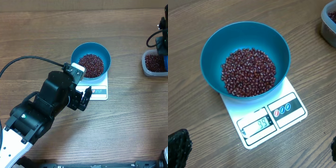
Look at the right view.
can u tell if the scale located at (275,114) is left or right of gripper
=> right
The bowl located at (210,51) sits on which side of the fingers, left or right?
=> left
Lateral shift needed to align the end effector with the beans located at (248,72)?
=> left: 3.4 cm
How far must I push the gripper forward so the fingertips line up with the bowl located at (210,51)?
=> 23.4 cm
